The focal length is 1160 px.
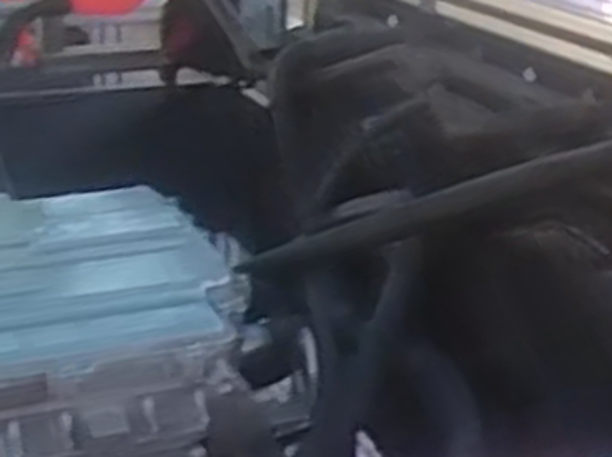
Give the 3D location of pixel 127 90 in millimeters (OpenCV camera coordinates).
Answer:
(-256, -197, 1645)

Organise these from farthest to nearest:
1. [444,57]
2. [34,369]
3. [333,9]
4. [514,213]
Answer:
[333,9] → [444,57] → [514,213] → [34,369]

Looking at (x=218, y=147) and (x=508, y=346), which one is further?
(x=218, y=147)

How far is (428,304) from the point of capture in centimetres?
86.9

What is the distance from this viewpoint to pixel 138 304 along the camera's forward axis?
71.0cm

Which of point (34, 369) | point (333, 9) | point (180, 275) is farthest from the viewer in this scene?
point (333, 9)

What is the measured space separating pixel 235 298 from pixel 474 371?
213mm

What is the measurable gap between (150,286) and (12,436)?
13.0 cm

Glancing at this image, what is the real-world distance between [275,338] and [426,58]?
13.13 inches

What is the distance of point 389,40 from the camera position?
1065 mm

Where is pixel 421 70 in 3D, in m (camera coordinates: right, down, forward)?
(0.099, -0.135, 0.996)

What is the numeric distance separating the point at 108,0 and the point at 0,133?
359 mm

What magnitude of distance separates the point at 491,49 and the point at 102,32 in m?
0.639

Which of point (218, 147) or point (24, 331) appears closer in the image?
point (24, 331)

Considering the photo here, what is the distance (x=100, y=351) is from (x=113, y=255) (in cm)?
10.9

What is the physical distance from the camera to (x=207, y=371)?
2.261ft

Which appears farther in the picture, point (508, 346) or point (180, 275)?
point (508, 346)

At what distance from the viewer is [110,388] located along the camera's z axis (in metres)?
0.663

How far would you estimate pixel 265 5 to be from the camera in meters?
1.280

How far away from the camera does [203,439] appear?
691mm

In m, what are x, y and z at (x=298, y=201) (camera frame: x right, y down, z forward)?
(-0.007, -0.024, 1.040)

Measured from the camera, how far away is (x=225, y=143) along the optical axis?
1673 millimetres

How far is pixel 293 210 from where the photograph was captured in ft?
3.424
